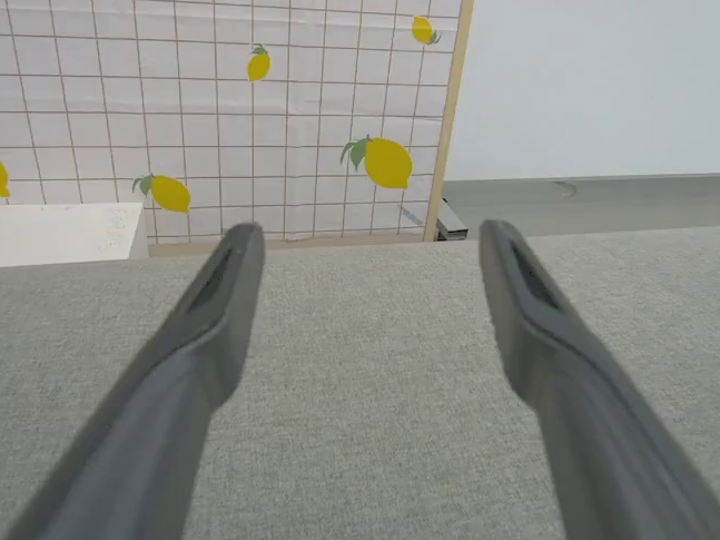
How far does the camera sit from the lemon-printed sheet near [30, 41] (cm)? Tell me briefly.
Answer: Somewhere near 65.6 cm.
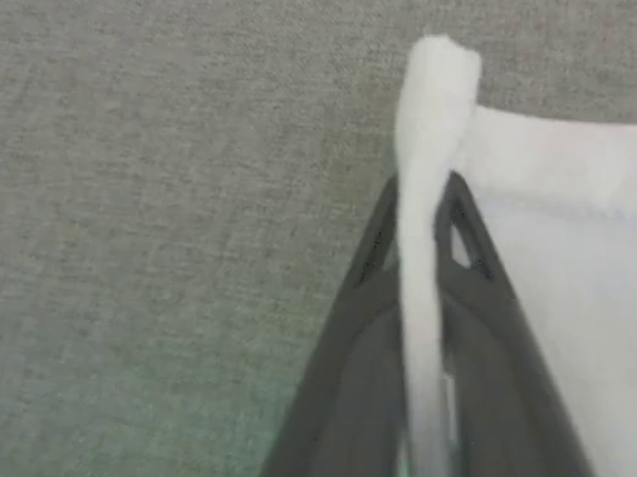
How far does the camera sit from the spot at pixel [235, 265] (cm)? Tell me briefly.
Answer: Somewhere near 12.3 cm.
